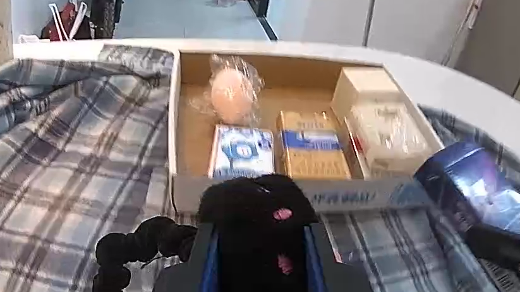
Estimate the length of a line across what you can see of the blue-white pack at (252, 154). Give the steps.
True span ≈ 4.8 cm
Edges: (213, 151), (274, 157)
Span in the image = sqrt((274 - 213)^2 + (157 - 151)^2) = 61 px
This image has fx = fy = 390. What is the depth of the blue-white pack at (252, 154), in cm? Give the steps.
Distance = focal length * true span / span in the image = 390 * 4.8 / 61 = 30.7 cm
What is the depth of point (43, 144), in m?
0.295
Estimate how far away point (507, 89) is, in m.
1.594
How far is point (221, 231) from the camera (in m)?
0.120
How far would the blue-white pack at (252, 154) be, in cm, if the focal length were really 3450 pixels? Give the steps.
Distance = focal length * true span / span in the image = 3450 * 4.8 / 61 = 271.5 cm
